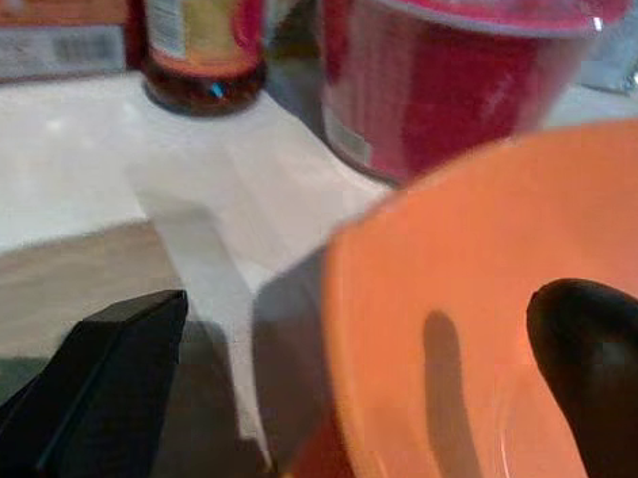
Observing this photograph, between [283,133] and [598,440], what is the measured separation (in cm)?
21.4

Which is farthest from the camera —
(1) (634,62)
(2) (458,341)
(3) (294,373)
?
(1) (634,62)

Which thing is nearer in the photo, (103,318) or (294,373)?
(103,318)

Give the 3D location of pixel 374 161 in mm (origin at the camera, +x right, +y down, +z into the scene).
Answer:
(24, -34, 243)

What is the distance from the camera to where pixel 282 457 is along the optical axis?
156 mm

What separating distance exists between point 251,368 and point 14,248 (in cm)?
10.2

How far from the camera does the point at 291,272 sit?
0.209 m

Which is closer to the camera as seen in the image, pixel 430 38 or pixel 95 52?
pixel 430 38

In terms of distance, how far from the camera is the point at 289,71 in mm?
302

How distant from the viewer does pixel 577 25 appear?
0.199 metres

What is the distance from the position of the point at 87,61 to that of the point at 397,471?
24.2 centimetres

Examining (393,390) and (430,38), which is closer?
(393,390)

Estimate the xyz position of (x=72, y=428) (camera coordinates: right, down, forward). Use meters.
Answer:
(-0.028, 0.022, 0.062)

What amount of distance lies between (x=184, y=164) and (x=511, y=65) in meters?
0.142

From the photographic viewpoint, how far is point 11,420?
0.063 m

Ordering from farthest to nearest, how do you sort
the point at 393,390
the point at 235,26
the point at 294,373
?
the point at 235,26, the point at 294,373, the point at 393,390

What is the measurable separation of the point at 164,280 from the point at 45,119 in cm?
11.7

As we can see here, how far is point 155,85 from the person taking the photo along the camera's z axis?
10.24 inches

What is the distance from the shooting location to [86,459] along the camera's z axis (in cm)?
6.3

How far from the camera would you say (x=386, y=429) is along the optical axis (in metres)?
0.101

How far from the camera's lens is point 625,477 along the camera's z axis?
0.078 meters

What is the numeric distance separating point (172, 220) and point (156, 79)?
0.253 ft

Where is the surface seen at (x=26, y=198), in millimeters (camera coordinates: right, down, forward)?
(-119, -16, 223)
